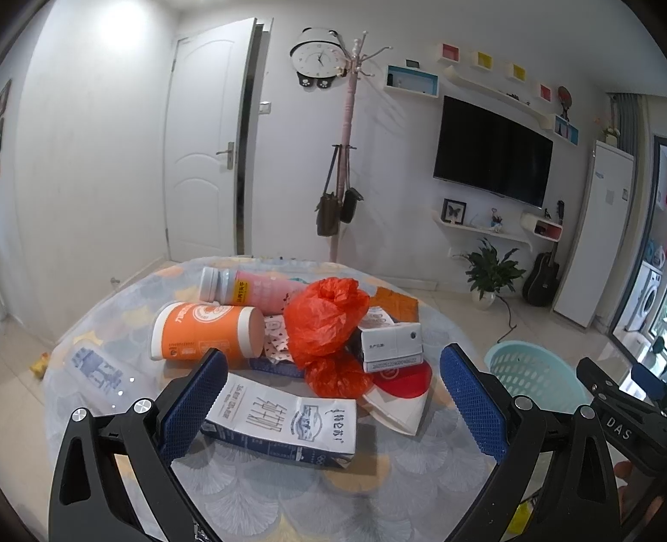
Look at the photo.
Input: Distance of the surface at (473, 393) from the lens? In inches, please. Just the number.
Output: 2.9
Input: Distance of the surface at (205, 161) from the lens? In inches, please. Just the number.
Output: 63.1
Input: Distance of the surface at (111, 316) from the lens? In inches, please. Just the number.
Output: 10.7
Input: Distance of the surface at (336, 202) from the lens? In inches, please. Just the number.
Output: 58.3
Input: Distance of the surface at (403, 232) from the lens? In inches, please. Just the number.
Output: 72.7
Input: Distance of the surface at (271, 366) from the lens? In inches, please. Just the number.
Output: 10.0
